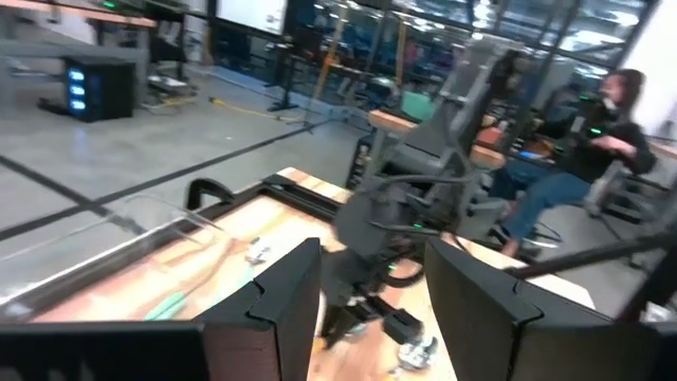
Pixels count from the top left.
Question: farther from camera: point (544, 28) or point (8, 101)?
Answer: point (544, 28)

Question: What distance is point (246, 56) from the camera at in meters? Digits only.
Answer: 4.93

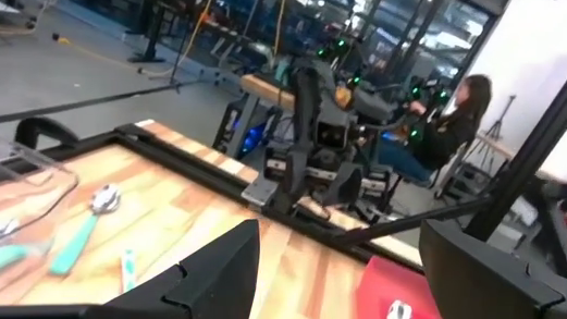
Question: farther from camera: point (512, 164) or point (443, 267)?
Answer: point (512, 164)

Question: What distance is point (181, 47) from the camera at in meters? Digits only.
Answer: 4.70

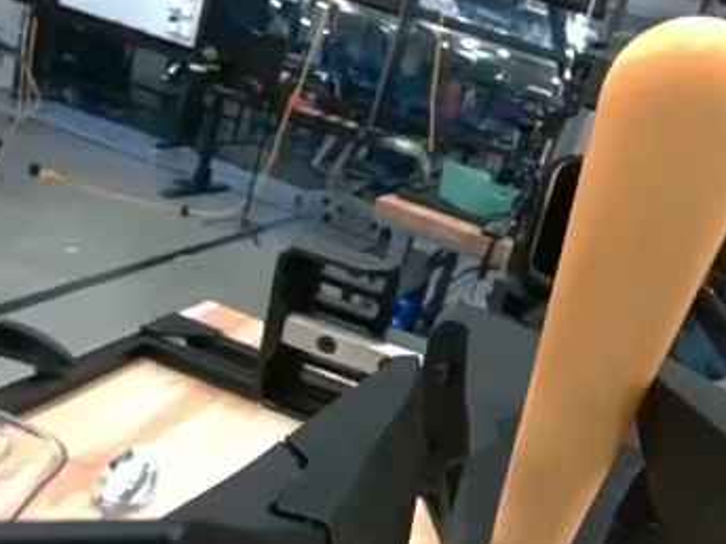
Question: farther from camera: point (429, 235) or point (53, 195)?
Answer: point (53, 195)

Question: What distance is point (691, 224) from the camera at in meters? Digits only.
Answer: 0.07

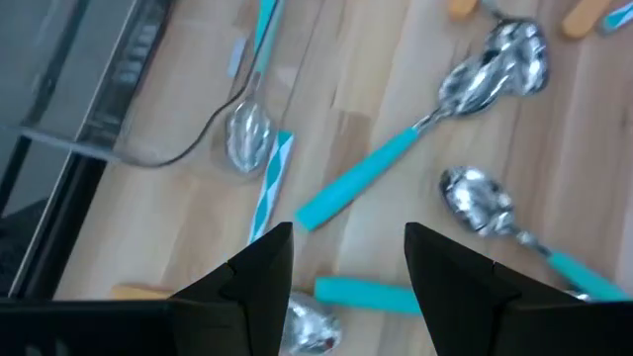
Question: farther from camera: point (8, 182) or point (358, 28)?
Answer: point (8, 182)

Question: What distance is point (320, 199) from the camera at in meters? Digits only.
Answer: 0.24

